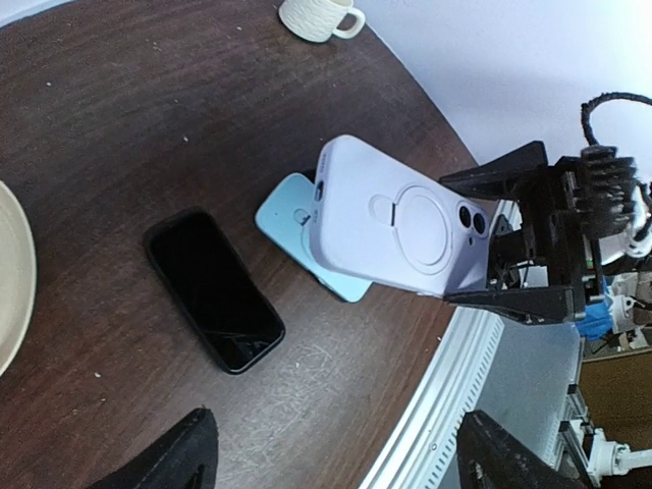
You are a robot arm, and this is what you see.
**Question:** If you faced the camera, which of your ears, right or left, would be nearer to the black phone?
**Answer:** right

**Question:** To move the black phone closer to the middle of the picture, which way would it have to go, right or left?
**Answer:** right

